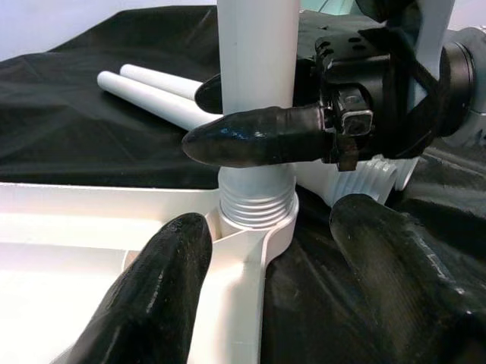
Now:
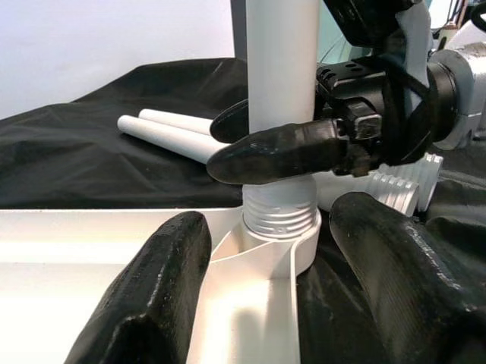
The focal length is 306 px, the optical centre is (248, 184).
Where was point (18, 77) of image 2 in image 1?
out of view
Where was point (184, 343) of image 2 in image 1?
on the gripper
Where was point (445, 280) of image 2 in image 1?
on the gripper
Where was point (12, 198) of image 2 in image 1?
out of view
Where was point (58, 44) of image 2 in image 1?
out of view
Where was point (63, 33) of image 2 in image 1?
out of view
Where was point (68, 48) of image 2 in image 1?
out of view
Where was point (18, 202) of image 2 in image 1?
out of view
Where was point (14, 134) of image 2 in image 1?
out of view
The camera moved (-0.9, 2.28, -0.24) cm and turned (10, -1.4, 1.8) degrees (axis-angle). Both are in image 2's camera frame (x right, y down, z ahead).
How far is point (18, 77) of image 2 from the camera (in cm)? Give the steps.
In image 1: out of view, so can't triangulate
Depth by eye ~ 43.1 cm
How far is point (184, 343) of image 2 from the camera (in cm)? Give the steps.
In image 1: it moves with the camera, so can't triangulate
Depth by eye ~ 7.1 cm
